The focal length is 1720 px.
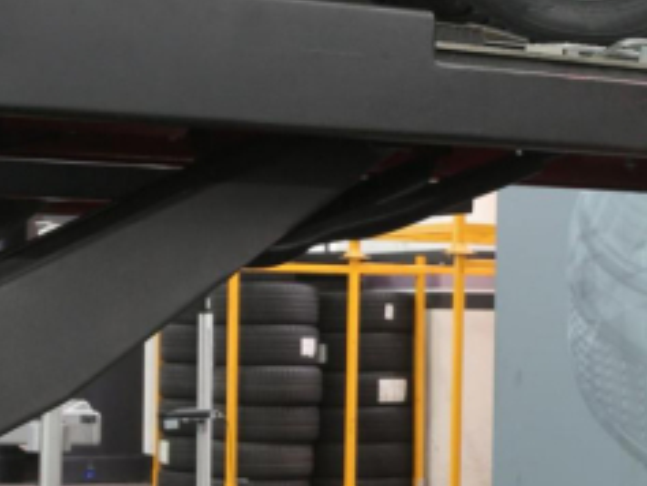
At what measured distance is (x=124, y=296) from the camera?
5.16ft

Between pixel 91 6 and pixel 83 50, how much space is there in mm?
38

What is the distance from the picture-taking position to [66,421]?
7.85 meters

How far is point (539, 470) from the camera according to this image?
6227 millimetres

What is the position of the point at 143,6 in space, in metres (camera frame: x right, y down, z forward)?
(-0.15, -0.20, 1.46)

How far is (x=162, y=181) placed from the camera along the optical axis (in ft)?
5.55

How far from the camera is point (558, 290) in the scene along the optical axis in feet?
20.3

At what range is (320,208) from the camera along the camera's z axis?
1.69 m

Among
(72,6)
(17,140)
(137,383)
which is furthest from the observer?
(137,383)

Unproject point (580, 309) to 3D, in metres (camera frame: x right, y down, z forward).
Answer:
(0.90, 0.23, 6.03)

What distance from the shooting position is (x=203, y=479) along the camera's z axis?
20.9 ft

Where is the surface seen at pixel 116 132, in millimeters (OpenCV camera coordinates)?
(-262, -140, 2169)

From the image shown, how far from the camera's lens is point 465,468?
8652 millimetres

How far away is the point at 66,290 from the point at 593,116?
54 centimetres

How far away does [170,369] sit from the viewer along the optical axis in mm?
7982

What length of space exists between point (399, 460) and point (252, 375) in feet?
2.87

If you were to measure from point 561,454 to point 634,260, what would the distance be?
0.80 metres

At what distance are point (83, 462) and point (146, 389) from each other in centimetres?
58

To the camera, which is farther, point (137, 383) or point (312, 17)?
point (137, 383)

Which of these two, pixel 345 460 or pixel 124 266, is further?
pixel 345 460

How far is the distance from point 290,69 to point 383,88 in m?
0.10

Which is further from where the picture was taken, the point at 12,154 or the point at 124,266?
the point at 12,154

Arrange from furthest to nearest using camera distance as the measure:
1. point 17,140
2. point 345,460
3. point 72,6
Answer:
point 345,460 > point 17,140 > point 72,6
